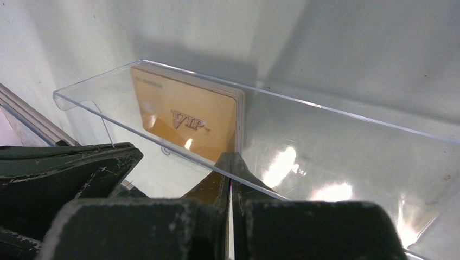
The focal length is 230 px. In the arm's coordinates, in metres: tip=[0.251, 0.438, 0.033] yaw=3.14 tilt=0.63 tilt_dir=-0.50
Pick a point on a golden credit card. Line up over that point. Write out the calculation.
Golden credit card: pixel (187, 112)
Spot straight below the gripper: (243, 144)
Gap right in the picture ≈ -0.034 m
Gap up in the picture ≈ 0.022 m
Picture right, in the arm's axes = (cos(yaw), sin(yaw)) = (cos(3.14), sin(3.14)) = (-1.000, 0.002)
Picture up, in the arm's axes = (-sin(yaw), cos(yaw)) = (-0.002, -1.000)
Move = gap right × picture right + gap up × picture up = -0.034 × (-1.000, 0.002) + 0.022 × (-0.002, -1.000) = (0.034, -0.022) m
New position = tip + move = (0.251, 0.438) + (0.034, -0.022) = (0.285, 0.416) m
Distance to move = √(0.034² + (-0.022)²) = 0.040 m
Lined up before the move (within 0.02 m)? 0.040 ≥ 0.02, so no
